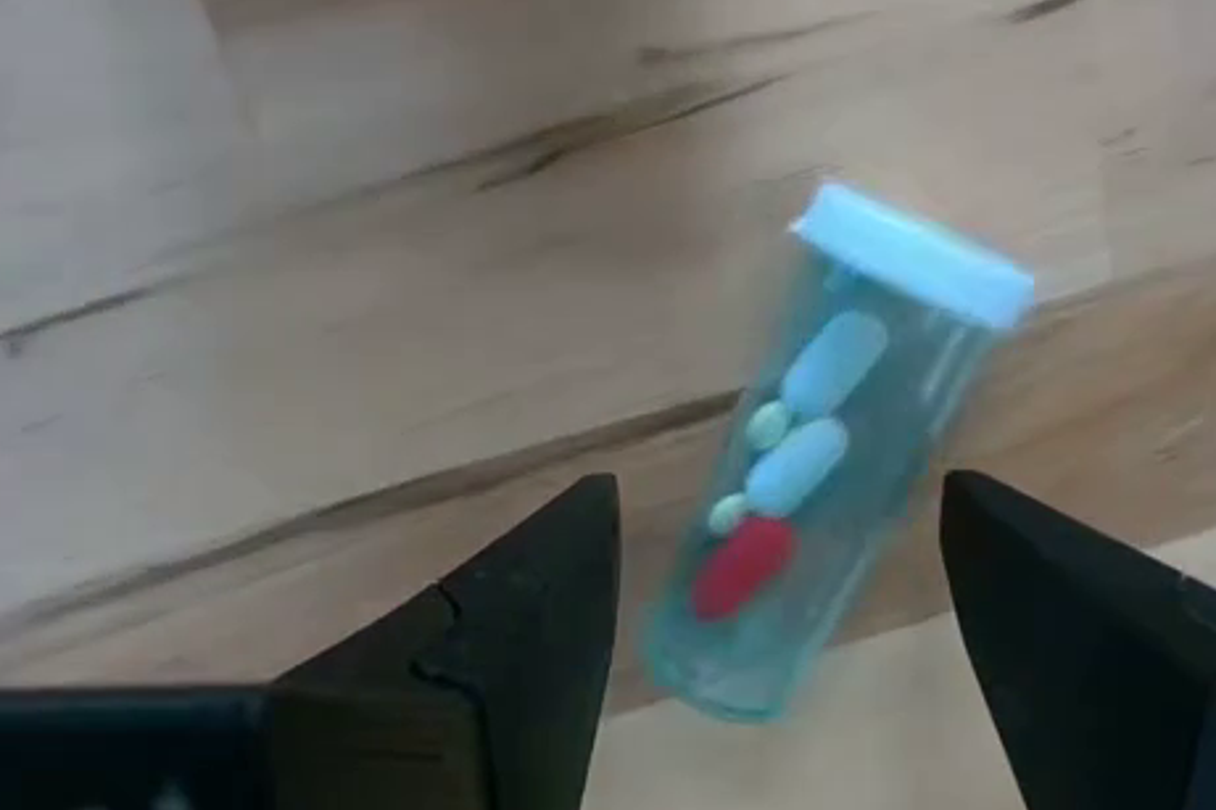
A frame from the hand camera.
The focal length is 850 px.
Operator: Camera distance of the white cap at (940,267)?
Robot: Maybe 0.111 m.
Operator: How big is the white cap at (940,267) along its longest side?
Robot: Around 0.034 m long.
